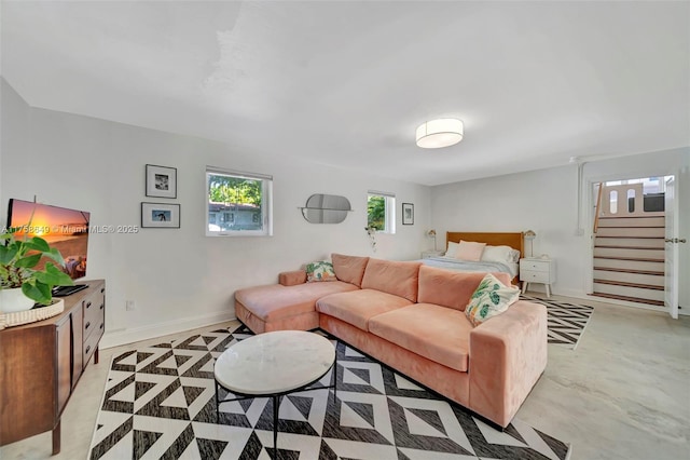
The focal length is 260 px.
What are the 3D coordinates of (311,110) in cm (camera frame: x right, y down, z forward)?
(-31, -108, 234)

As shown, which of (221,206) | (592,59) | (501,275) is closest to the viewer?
(592,59)

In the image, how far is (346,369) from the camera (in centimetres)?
213

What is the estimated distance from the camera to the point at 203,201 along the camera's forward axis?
3.07 meters

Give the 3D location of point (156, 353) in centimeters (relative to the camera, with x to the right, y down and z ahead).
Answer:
(-175, 115, 239)

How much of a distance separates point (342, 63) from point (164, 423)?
250 cm

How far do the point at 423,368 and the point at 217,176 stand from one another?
3128 mm

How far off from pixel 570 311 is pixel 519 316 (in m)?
2.74

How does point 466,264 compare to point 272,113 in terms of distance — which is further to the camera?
point 466,264

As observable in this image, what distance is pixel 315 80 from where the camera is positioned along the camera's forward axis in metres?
1.86

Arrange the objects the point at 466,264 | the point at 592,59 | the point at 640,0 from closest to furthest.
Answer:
the point at 640,0 < the point at 592,59 < the point at 466,264

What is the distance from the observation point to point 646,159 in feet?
12.2

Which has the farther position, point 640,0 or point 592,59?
point 592,59

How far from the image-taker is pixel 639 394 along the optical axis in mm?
1810

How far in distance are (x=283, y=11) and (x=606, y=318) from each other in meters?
4.76

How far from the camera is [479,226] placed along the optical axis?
5473 millimetres

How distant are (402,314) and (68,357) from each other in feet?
7.21

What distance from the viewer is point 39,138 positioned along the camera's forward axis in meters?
2.26

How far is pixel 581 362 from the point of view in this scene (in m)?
2.25

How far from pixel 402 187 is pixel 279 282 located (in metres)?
3.41

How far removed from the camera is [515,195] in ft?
16.3

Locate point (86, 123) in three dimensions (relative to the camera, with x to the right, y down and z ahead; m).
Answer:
(-2.47, -1.02, 2.46)

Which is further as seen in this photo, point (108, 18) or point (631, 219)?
point (631, 219)
